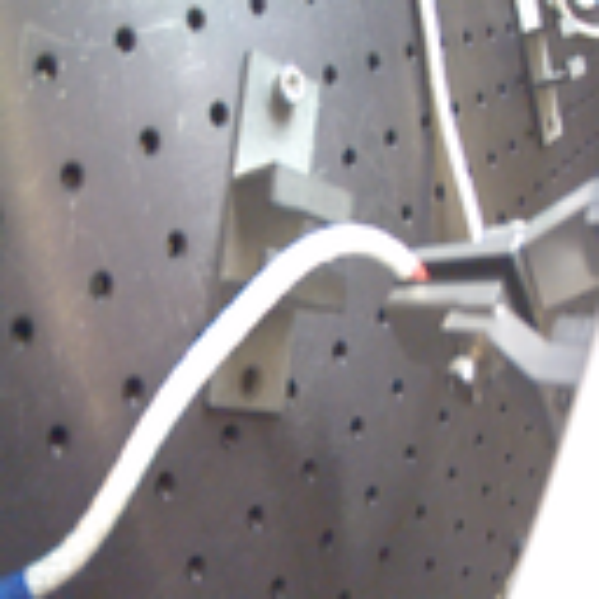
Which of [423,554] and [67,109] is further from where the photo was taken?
[423,554]

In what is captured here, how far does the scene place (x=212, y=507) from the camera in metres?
0.149

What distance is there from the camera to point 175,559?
0.463ft

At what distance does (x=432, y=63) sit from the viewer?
0.203 m

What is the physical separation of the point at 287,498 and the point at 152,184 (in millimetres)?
91

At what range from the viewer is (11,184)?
0.364 feet

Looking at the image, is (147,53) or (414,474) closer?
(147,53)

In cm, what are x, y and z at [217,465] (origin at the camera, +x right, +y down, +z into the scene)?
(-2.7, 3.8, 15.0)

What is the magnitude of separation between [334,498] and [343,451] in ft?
0.045

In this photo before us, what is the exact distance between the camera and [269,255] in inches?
5.02

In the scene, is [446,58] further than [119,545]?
Yes

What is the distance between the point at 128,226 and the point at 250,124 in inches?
1.79

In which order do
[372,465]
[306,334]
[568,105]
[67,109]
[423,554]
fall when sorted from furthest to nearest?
[568,105], [423,554], [372,465], [306,334], [67,109]

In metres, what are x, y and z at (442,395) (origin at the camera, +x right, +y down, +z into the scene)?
(0.063, 0.031, 0.217)

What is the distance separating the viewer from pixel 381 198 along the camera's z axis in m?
0.190

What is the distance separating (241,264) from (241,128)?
3.2 centimetres

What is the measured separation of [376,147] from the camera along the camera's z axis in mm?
188

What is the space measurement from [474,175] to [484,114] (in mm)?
28

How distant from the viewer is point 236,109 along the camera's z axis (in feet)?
0.494

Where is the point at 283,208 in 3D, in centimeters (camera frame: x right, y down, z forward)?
(-0.6, -1.9, 13.1)

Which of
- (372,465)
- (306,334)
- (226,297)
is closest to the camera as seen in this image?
(226,297)

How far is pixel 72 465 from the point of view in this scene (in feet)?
0.401

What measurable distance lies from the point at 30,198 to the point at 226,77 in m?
0.067
